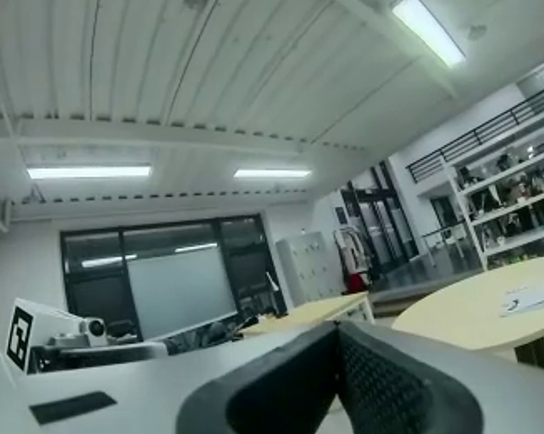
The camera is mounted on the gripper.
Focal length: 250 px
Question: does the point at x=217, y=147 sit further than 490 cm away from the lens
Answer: No.

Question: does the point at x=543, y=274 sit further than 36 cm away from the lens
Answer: Yes.

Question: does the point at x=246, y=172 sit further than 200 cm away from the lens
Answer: Yes.

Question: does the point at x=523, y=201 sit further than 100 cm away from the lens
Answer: Yes.

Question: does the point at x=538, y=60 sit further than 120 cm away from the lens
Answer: Yes.

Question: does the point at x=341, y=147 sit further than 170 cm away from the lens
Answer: Yes.

